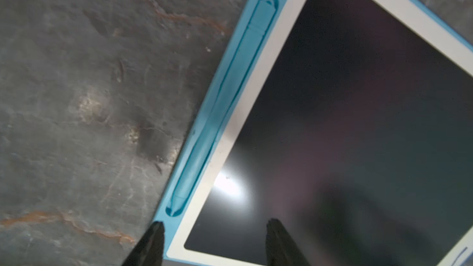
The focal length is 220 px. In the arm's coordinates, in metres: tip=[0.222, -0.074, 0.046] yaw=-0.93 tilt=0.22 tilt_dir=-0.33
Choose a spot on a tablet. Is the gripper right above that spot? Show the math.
Tablet: pixel (370, 125)
Spot straight below the gripper: (202, 182)
Error right in the picture: about 0.104 m
Error up in the picture: about 0.027 m
Picture right, in the arm's axes = (cos(yaw), sin(yaw)) = (cos(-0.93), sin(-0.93)) = (0.598, -0.802)
Picture up, in the arm's axes = (-sin(yaw), cos(yaw)) = (0.802, 0.598)
Move = error right * picture right + error up * picture up = 0.104 * (0.598, -0.802) + 0.027 * (0.802, 0.598) = (0.084, -0.067) m
Target = tip + move = (0.222, -0.074) + (0.084, -0.067) = (0.306, -0.141) m
Distance to move = sqrt(0.084^2 + (-0.067)^2) = 0.107 m
Lined up (within 0.02 m)? 0.107 >= 0.02, so no
